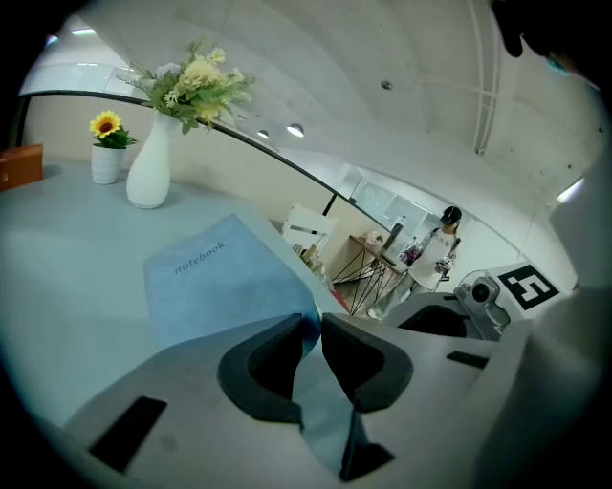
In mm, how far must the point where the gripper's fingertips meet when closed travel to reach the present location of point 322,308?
165

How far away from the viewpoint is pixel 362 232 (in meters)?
1.568

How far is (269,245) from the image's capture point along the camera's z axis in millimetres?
371

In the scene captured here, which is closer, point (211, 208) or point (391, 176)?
point (211, 208)

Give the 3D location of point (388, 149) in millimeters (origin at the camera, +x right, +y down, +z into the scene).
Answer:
(1892, -2241, 2805)

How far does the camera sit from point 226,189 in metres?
0.565

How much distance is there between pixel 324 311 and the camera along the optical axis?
0.832 ft

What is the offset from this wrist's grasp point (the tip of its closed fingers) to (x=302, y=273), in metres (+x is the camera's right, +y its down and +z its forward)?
(-0.022, 0.017, 0.226)

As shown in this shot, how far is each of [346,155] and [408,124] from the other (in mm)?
1761

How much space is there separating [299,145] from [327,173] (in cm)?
146.5

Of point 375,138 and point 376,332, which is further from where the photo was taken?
point 375,138

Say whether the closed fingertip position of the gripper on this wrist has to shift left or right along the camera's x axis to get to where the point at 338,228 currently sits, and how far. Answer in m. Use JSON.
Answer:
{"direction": "right", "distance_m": 0.246}

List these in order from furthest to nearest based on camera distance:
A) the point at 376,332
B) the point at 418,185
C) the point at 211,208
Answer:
the point at 418,185 > the point at 211,208 > the point at 376,332

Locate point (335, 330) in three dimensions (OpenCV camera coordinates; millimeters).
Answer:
(17, 56, 84)

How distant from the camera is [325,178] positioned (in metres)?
4.237

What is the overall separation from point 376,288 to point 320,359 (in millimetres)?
2592

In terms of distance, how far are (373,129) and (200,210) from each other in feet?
14.122

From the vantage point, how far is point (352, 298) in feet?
5.911

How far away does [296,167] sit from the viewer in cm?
71.5

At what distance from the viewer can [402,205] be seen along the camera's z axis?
3.802 m

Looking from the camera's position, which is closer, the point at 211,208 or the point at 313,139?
the point at 211,208

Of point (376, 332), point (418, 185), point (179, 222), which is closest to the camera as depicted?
point (376, 332)

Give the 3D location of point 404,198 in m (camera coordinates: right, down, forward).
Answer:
(2.851, -1.371, 3.766)

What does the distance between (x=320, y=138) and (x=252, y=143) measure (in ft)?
14.670

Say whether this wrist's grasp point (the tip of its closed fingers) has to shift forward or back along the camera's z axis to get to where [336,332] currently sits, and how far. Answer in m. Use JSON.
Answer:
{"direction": "back", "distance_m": 0.027}

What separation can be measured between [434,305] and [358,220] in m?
1.335

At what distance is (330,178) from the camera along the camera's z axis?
416.9 centimetres
